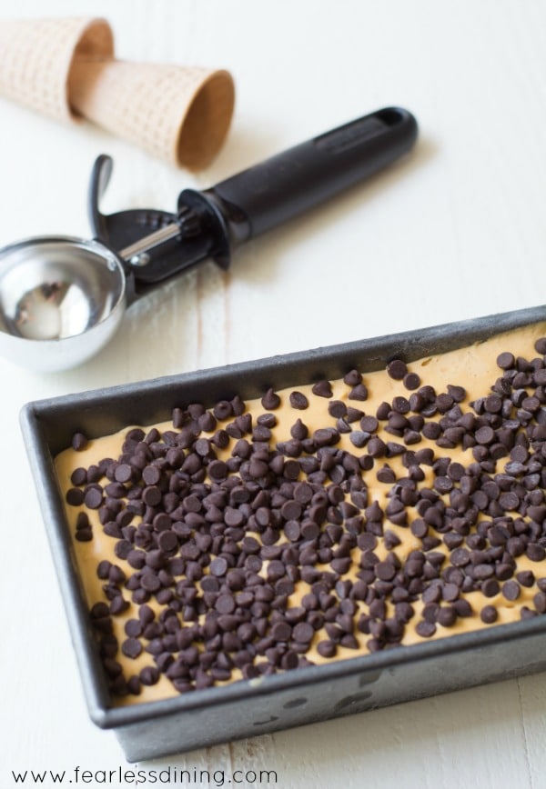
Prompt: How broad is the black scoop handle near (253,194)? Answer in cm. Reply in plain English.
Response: Side to side, the width of the black scoop handle near (253,194) is about 2.7 centimeters.

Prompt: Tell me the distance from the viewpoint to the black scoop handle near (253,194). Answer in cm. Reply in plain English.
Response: The camera is separated from the black scoop handle near (253,194) by 66.4 centimeters.

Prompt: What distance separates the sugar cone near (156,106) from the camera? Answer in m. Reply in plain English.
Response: The sugar cone near (156,106) lies at roughly 0.687 meters from the camera.

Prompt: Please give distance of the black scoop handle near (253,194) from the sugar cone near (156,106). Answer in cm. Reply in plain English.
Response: The direct distance between the black scoop handle near (253,194) and the sugar cone near (156,106) works out to 6.6 centimeters.

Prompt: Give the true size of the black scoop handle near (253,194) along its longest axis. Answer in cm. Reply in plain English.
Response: In real life, the black scoop handle near (253,194) is about 14.3 centimeters long.

